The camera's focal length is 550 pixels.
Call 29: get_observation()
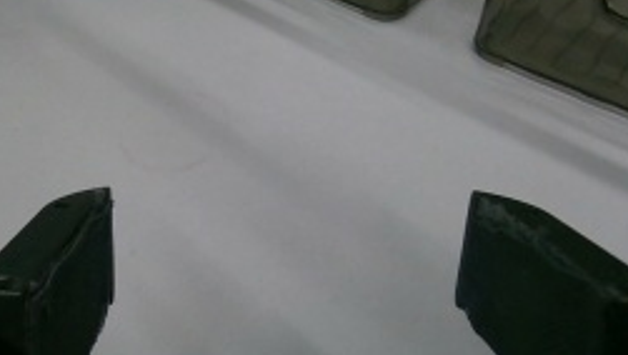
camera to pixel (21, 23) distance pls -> Roughly 22.8 centimetres
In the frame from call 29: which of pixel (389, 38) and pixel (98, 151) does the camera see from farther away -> Pixel (389, 38)
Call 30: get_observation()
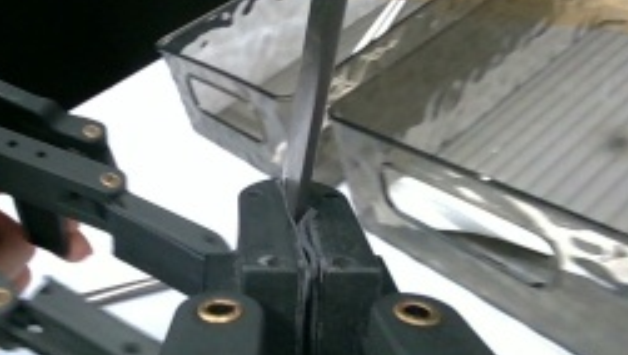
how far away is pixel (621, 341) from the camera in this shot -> Roughly 20.7 centimetres
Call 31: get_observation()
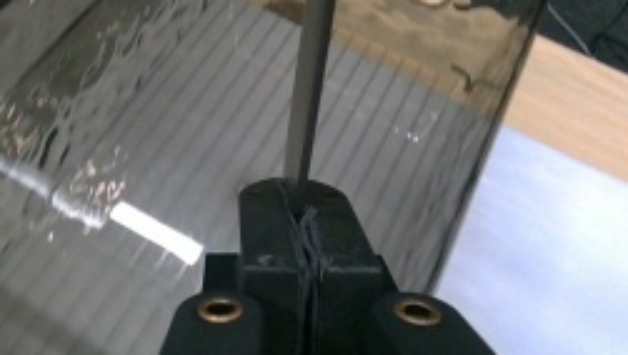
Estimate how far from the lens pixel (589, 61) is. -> Roughly 35.7 centimetres
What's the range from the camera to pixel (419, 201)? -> Roughly 27.1 centimetres
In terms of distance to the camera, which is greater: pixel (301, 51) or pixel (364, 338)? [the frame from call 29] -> Pixel (301, 51)
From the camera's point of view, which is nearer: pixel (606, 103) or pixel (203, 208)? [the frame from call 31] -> Pixel (203, 208)
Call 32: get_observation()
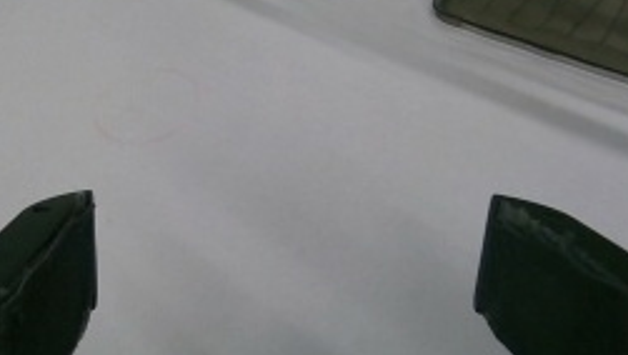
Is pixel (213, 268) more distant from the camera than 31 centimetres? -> No
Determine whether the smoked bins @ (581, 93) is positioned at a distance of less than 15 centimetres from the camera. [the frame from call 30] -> No
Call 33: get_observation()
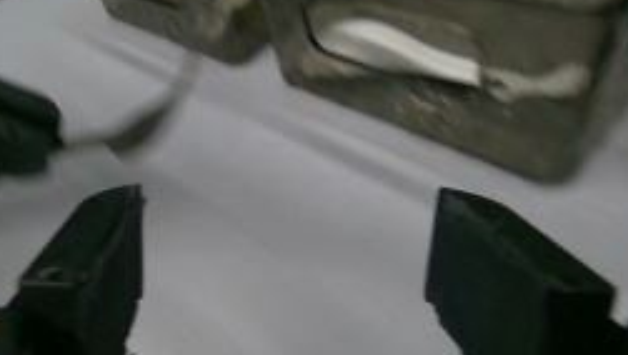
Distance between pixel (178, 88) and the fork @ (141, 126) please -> Roughly 3.4 centimetres
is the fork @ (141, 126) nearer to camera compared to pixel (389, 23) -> No
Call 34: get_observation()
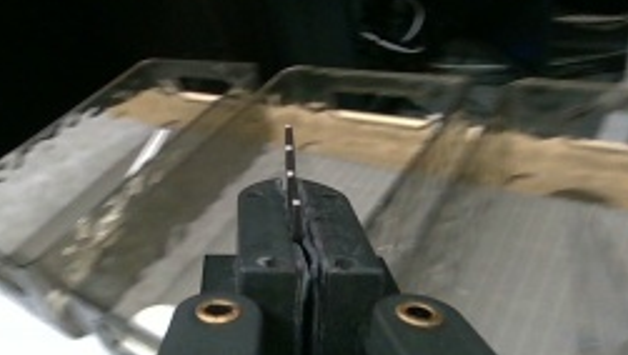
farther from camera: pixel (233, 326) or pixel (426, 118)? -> Pixel (426, 118)
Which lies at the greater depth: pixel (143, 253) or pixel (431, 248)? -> Pixel (143, 253)
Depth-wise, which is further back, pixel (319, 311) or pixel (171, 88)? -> Pixel (171, 88)
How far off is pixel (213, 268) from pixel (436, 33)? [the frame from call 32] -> Roughly 12.5 centimetres
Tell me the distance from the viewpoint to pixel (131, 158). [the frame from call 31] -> Roughly 25.0 centimetres
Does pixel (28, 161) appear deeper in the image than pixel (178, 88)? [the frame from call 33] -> No
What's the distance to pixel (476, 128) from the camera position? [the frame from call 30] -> Roughly 35.7 centimetres
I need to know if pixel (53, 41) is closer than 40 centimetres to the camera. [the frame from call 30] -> No
